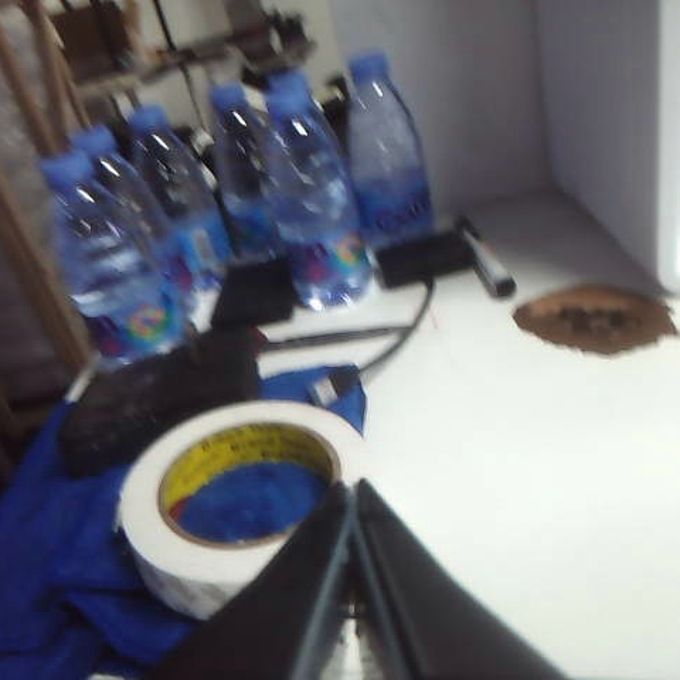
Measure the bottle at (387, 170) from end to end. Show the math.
Actual size ≈ 15.9 cm
Opposite edges: (365, 52), (401, 242)
Size in pixels = sqrt((401 - 365)^2 + (242 - 52)^2) = 193 px
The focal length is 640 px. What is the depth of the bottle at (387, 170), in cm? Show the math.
Distance = focal length * actual size / size in pixels = 640 * 15.9 / 193 = 52.7 cm
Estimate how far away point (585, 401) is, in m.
0.366
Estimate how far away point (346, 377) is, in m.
0.412
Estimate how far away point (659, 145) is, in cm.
38.5
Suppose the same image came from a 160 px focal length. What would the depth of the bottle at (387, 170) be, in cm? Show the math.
Distance = focal length * actual size / size in pixels = 160 * 15.9 / 193 = 13.2 cm
